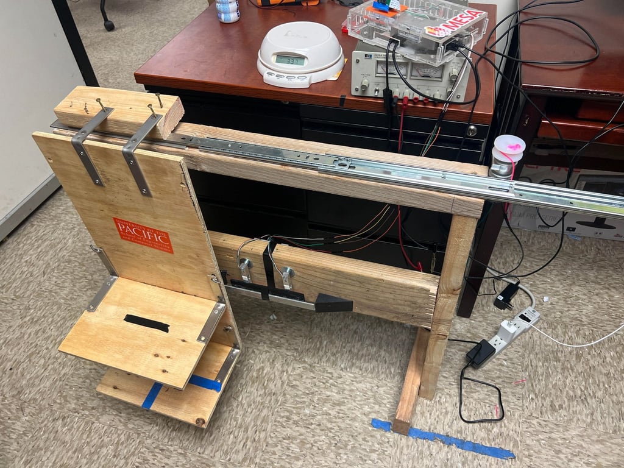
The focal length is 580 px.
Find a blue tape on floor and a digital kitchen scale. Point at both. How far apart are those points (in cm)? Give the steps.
Blue tape on floor: pixel (449, 440), depth: about 154.4 cm
Digital kitchen scale: pixel (300, 55), depth: about 145.0 cm
Difference in the image plane: about 106.6 cm
Depth difference = 154.4 - 145.0 = 9.4 cm
Total distance = sqrt(difference in the image plane^2 + depth difference^2) = sqrt(106.6^2 + 9.4^2) = 107.0 cm
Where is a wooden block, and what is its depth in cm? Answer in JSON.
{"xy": [339, 279], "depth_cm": 136.6}
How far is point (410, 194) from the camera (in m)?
1.157
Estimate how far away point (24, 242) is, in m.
2.104
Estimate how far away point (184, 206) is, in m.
1.235
